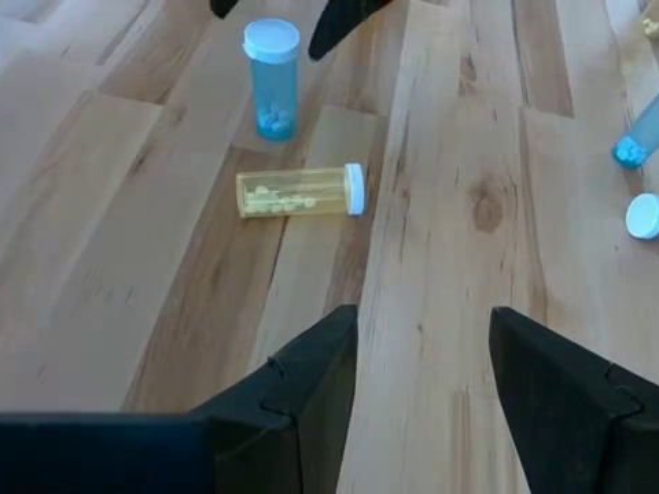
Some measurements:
### Does the yellow bottle near [310, 191] lie on the left-hand or right-hand side of the gripper?
Easy: left.

### Does the blue bottle near [271, 45] lie on the left-hand or right-hand side of the gripper?
Easy: left.

### How far does the hand need to go straight ahead to be even with the yellow bottle near [310, 191] (centimeters)?
Something like 14.0 cm.

### How much more must the gripper move forward for its fingers to be level with the blue bottle near [271, 45] (centimeters)?
Approx. 14.0 cm.

### vertical offset of the blue bottle near [271, 45] from the tool axis in the gripper's frame (centimeters)?
Around 7.6 cm up, I think.

### From the gripper's perspective, how far above or below its aim is the yellow bottle near [310, 191] (centimeters)?
Estimate: 0.4 cm up.

